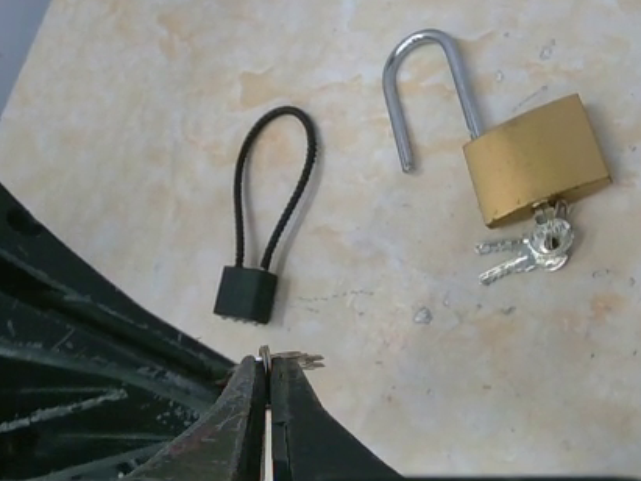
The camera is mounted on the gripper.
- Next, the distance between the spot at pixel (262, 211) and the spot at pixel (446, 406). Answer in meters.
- 0.169 meters
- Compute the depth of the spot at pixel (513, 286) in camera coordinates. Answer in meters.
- 0.293 meters
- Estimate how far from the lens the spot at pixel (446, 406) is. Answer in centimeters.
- 29.5 centimeters
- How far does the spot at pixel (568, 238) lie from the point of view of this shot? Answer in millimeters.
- 274 millimeters
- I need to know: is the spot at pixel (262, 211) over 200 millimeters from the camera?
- yes
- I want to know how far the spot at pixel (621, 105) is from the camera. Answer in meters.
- 0.288 meters
